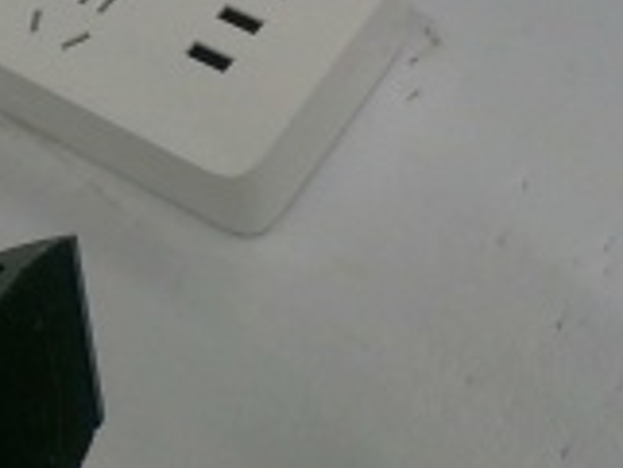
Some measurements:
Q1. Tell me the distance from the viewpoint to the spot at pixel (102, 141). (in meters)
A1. 0.228 meters

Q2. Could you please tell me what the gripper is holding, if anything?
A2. Nothing that can be seen

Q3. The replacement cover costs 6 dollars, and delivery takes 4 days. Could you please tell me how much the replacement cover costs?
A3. 6 dollars

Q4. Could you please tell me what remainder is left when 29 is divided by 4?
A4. Dividing 29 by 4 leaves a remainder of 1.

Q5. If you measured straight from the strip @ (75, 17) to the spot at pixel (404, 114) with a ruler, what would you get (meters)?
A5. 0.092 meters

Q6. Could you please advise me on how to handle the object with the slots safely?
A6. Keep metal and water away from its slots

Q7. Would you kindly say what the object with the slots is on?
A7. The object with the slots is on a pale, speckled surface.

